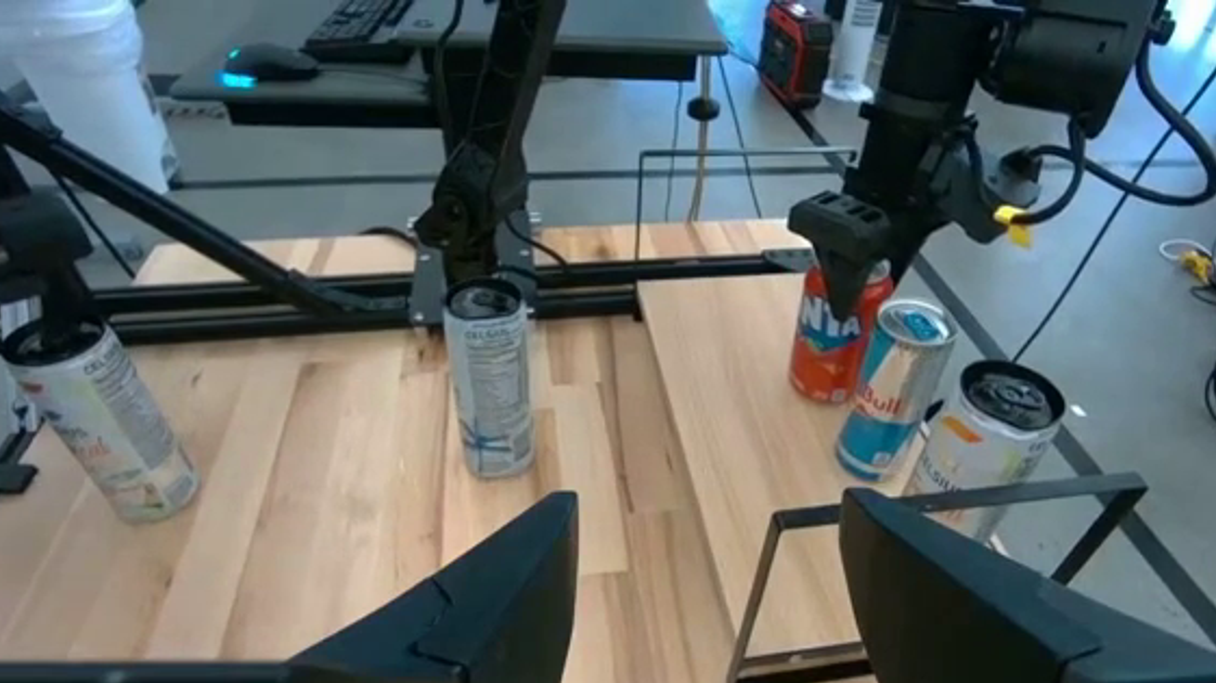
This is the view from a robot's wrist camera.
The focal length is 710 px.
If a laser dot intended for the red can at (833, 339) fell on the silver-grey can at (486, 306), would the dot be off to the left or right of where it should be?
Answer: left
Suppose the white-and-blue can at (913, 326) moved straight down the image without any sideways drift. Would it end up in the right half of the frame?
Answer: yes
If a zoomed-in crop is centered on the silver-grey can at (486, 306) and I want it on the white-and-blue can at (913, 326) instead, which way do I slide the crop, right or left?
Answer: right
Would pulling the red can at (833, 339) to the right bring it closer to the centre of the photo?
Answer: no
